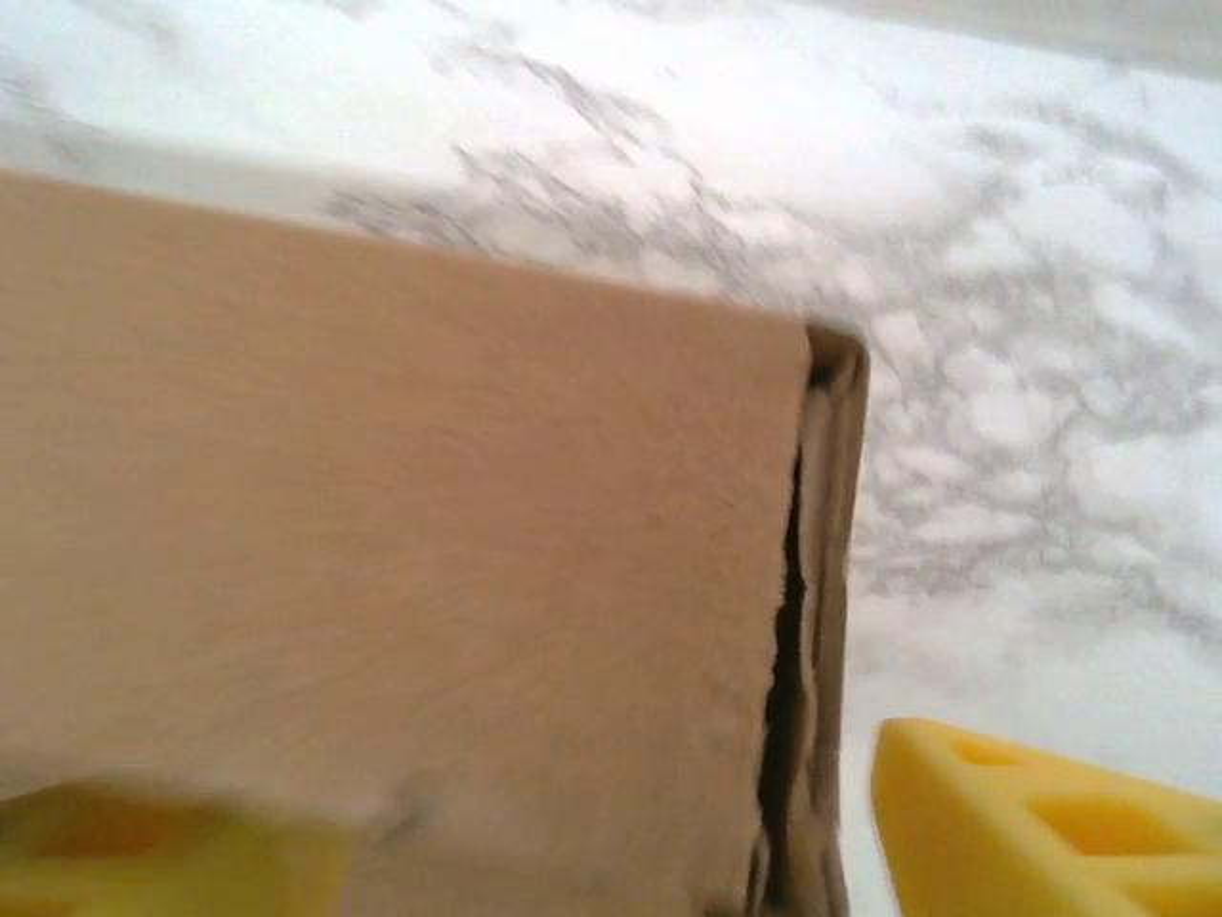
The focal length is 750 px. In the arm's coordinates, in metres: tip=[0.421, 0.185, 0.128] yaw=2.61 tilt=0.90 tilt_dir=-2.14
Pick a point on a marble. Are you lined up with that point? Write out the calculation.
Marble: pixel (1003, 211)
Spot straight below the gripper: (592, 801)
Error right in the picture ~ 0.156 m
Error up in the picture ~ 0.211 m
Picture right, in the arm's axes = (cos(yaw), sin(yaw)) = (cos(2.61), sin(2.61)) = (-0.862, 0.507)
Picture up, in the arm's axes = (-sin(yaw), cos(yaw)) = (-0.507, -0.862)
Move = error right * picture right + error up * picture up = 0.156 * (-0.862, 0.507) + 0.211 * (-0.507, -0.862) = (-0.241, -0.103) m
Goal = tip + move = (0.421, 0.185) + (-0.241, -0.103) = (0.180, 0.082) m
Length of the move = sqrt((-0.241)**2 + (-0.103)**2) = 0.262 m
Lined up (within 0.02 m)? 0.262 >= 0.02, so no
